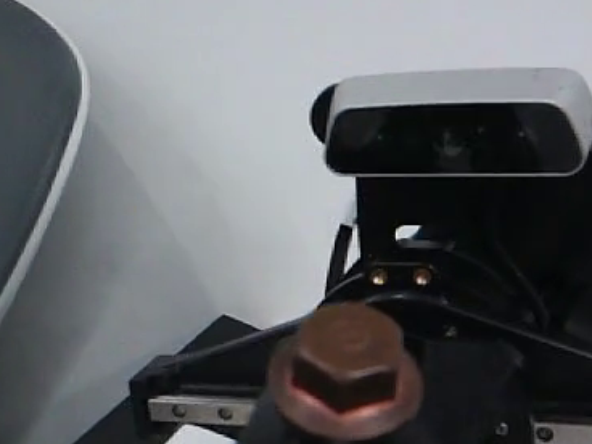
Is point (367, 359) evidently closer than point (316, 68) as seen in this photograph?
Yes

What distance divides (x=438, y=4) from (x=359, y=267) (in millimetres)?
423

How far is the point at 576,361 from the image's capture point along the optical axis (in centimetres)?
20.4

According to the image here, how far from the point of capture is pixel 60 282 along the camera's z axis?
2.647 ft

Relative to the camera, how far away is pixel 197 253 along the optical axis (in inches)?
29.28

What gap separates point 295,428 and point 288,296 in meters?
0.64

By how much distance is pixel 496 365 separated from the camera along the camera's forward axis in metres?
0.19

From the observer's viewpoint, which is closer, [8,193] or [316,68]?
[8,193]

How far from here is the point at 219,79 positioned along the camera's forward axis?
676mm

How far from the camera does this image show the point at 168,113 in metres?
0.70

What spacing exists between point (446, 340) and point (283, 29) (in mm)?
484

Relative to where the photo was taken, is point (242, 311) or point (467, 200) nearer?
point (467, 200)

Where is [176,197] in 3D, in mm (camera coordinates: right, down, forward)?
(-109, -23, 730)

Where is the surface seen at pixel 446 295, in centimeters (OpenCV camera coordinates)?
(3.8, 1.9, 20.0)

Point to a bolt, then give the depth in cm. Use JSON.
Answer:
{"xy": [345, 377], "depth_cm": 9.1}

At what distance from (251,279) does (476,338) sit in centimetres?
54.6

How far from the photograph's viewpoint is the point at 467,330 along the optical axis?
196mm

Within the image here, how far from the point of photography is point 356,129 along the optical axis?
205 millimetres
